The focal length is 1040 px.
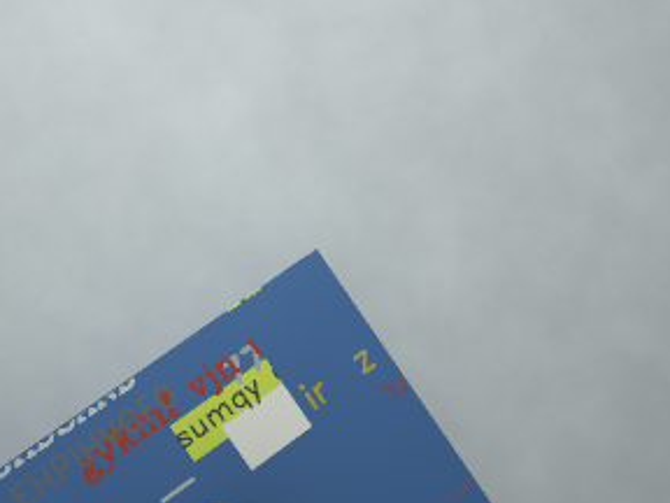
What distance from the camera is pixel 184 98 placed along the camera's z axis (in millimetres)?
453

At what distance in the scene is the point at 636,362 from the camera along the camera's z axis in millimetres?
493

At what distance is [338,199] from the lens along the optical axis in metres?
0.47

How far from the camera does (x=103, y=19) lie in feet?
1.47

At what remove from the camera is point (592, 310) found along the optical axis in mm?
492

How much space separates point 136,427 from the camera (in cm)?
39.8

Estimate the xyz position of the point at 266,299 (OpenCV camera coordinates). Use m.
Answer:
(-0.028, 0.019, 0.424)

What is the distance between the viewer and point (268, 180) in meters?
0.46

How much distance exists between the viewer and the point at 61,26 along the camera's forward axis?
443mm

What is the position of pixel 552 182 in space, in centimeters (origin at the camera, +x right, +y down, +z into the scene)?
(9.8, -3.0, 49.8)

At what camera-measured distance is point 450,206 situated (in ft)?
1.58
